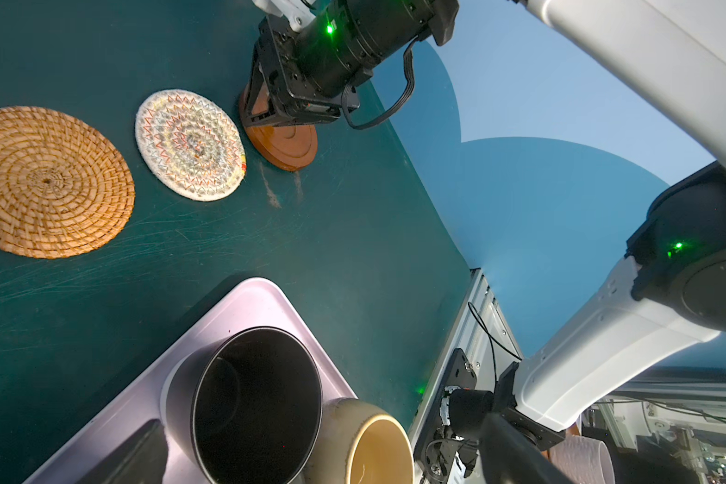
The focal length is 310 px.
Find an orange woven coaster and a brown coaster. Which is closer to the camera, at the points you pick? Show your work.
Orange woven coaster: at (31, 178), depth: about 21.6 cm
Brown coaster: at (287, 145), depth: about 36.7 cm
Comparison: 21.6 < 36.7
Answer: orange woven coaster
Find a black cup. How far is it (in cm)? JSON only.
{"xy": [247, 425], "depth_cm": 25.0}
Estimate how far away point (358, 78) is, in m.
0.25
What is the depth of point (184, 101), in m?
0.30
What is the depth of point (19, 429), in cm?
18.7
